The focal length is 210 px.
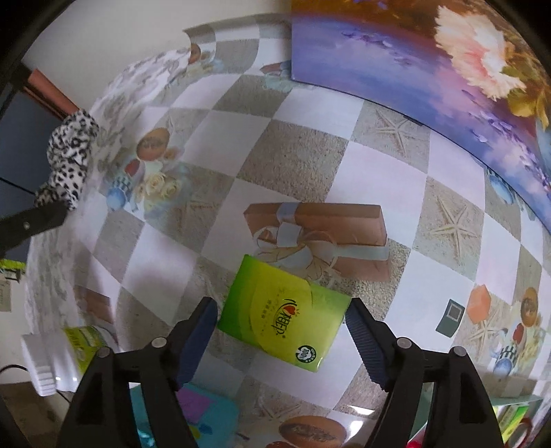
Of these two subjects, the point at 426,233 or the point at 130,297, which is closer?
the point at 426,233

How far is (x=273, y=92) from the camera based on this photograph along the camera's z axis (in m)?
0.16

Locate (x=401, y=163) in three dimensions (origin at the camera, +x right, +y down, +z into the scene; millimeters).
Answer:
(92, -60, 133)

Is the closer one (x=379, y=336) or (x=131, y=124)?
(x=379, y=336)

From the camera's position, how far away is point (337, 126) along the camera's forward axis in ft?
0.48

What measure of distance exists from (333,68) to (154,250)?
0.716 ft

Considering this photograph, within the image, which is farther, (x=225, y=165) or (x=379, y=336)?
(x=225, y=165)

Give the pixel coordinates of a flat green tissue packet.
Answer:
(279, 310)

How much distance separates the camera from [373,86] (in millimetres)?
131

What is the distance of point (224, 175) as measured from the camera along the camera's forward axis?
15.3 cm

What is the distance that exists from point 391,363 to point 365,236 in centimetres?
8.5

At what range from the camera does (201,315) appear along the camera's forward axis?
0.299 ft

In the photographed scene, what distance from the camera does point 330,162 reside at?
142mm

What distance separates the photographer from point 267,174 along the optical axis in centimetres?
14.8

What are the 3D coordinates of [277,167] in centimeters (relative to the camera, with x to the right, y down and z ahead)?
(-0.1, -5.5, 14.7)

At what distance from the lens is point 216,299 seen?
13.8 centimetres

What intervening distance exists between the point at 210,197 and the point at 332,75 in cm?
15.1

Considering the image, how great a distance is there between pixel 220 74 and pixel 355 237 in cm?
23.3
